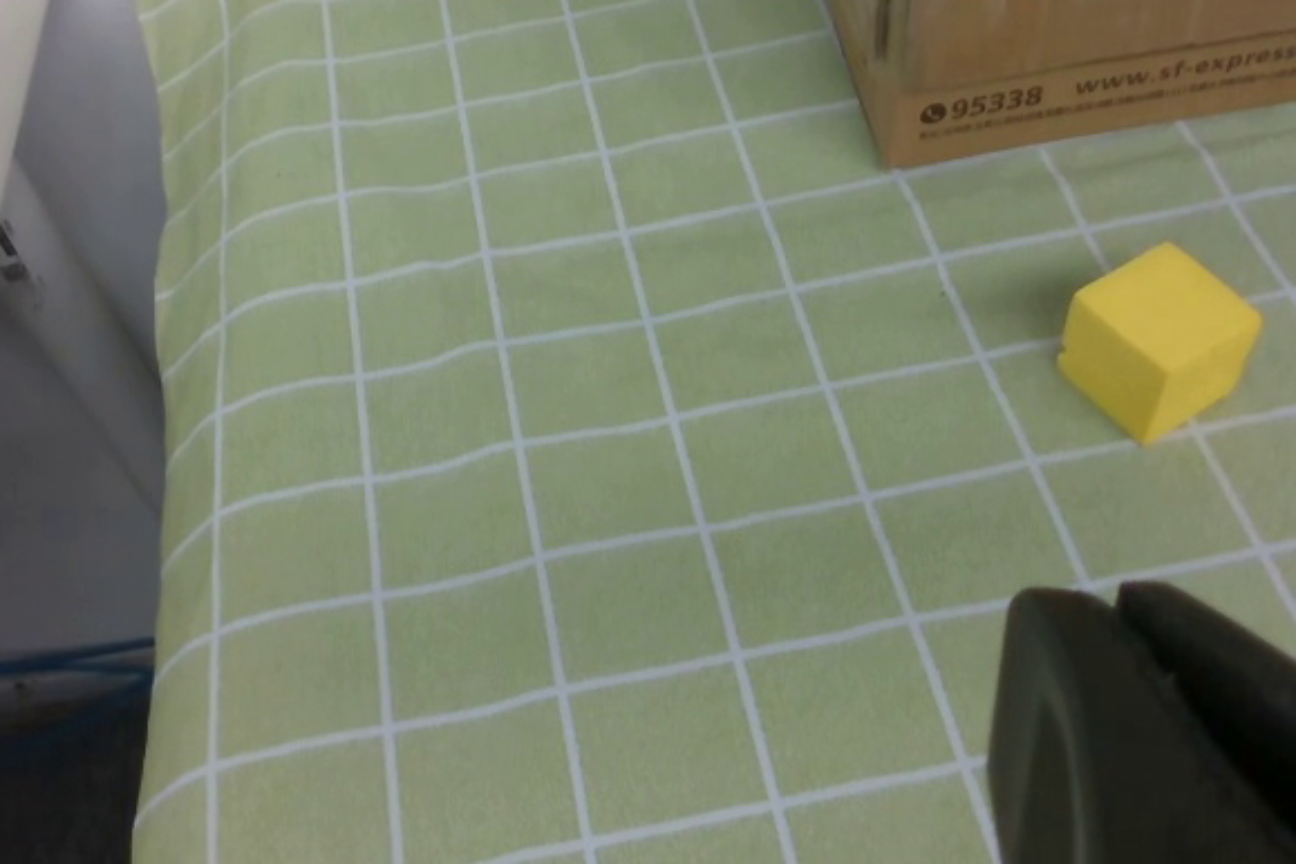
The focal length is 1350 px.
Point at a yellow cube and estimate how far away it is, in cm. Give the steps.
Pixel: (1162, 341)
Endpoints: (1099, 406), (1212, 273)
Span in the image = √((1212 - 1099)² + (406 - 273)²) = 175 px
Physical span ≈ 4.9 cm
Depth = focal length × physical span / span in the image = 1350 × 4.9 / 175 = 37.8 cm
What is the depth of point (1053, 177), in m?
0.466
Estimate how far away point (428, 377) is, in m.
0.445
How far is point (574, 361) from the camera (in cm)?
44.1
